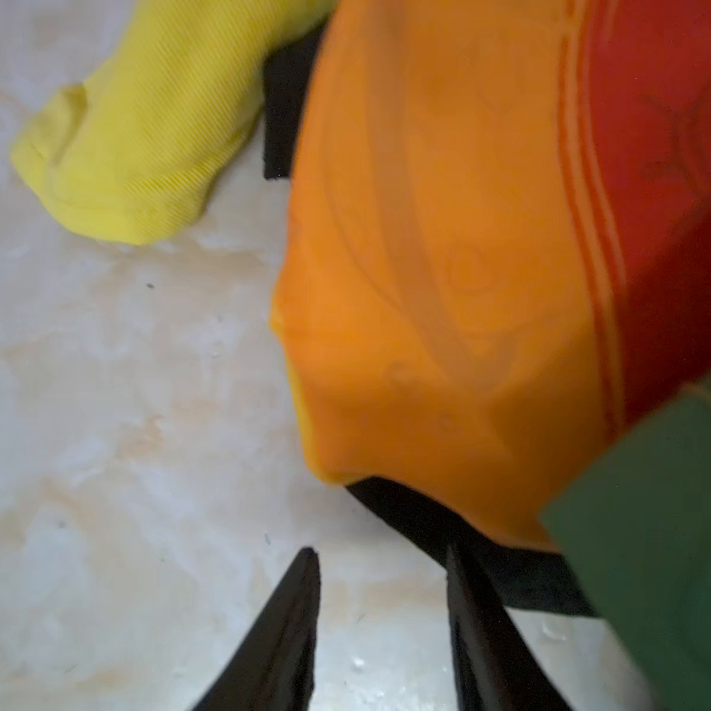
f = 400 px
Would cropping away the right half of this picture keep the yellow cloth at <121, 154> in view?
A: no B: yes
B
If the photo were rotated 180 degrees, which side would the yellow cloth at <121, 154> end up on, left or right?
A: right B: left
A
